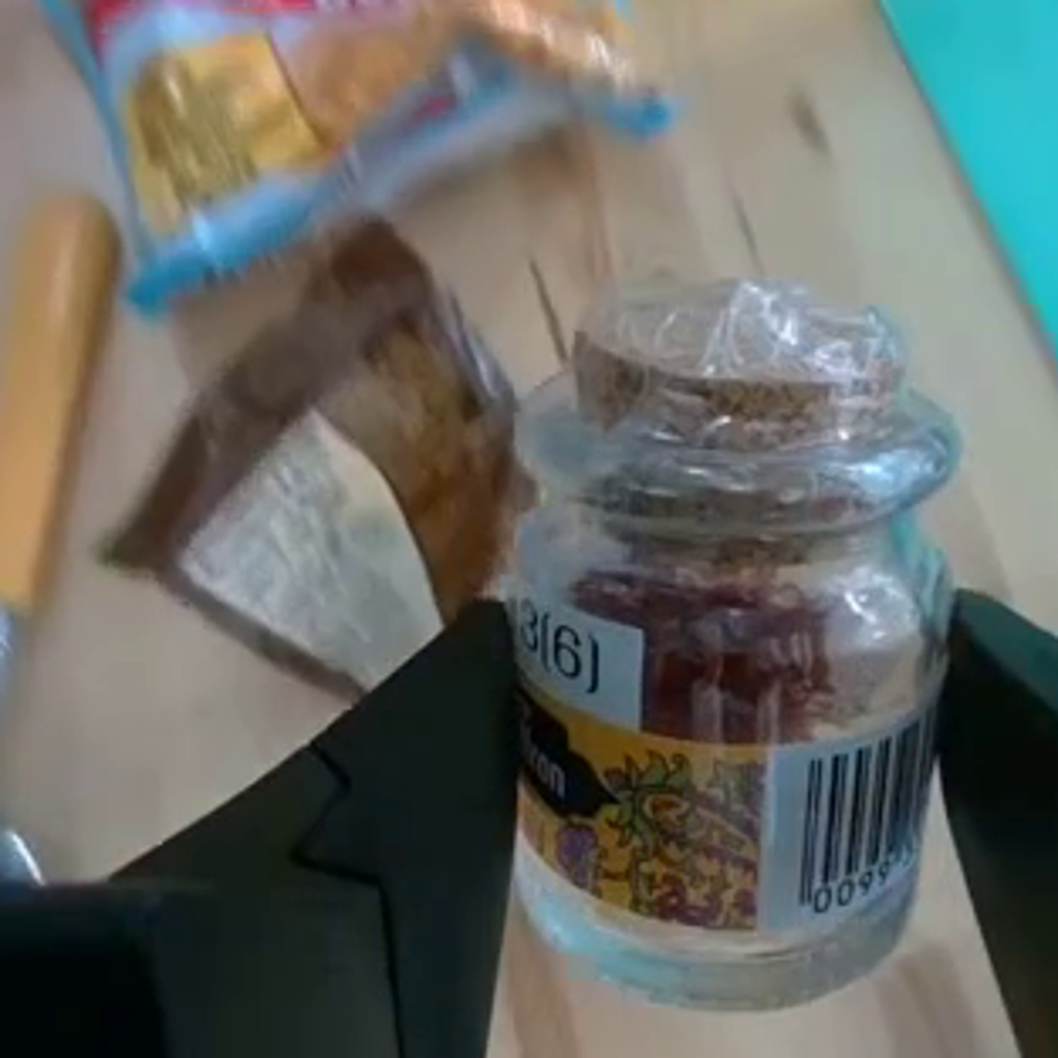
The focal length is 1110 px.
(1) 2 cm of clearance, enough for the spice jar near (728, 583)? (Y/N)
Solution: N
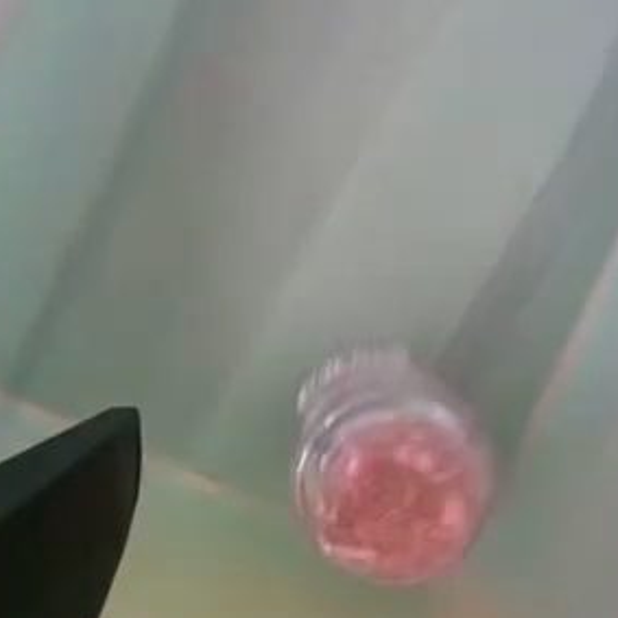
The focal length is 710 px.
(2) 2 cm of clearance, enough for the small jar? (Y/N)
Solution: N
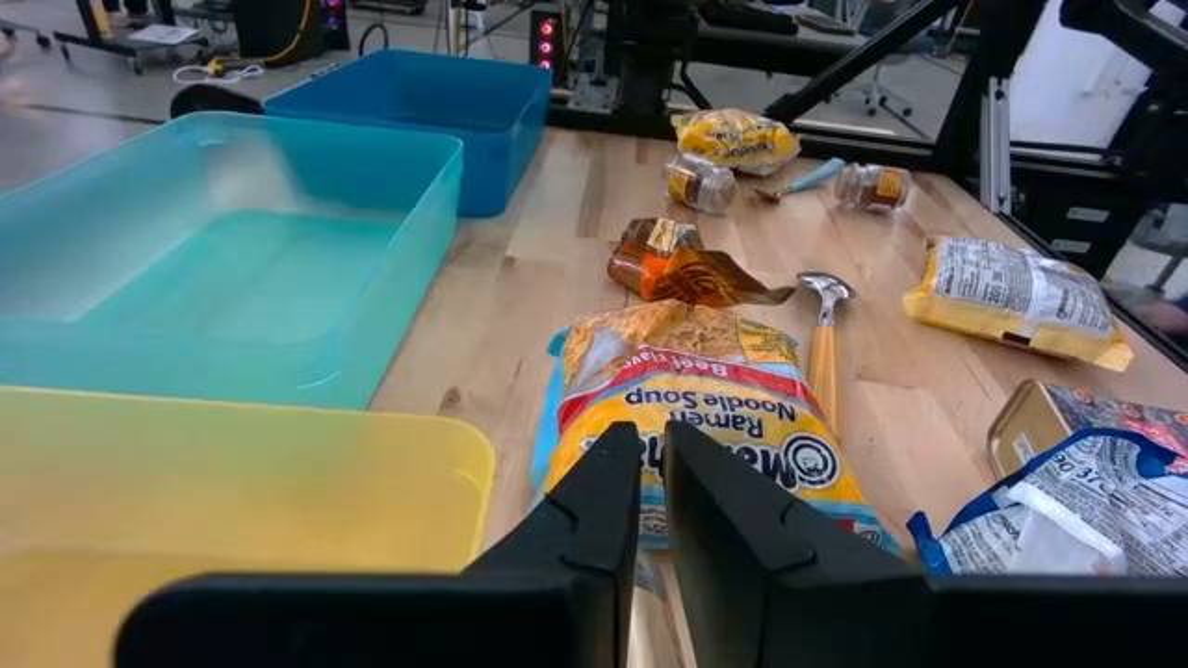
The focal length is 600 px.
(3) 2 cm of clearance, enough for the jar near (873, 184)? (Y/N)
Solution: N
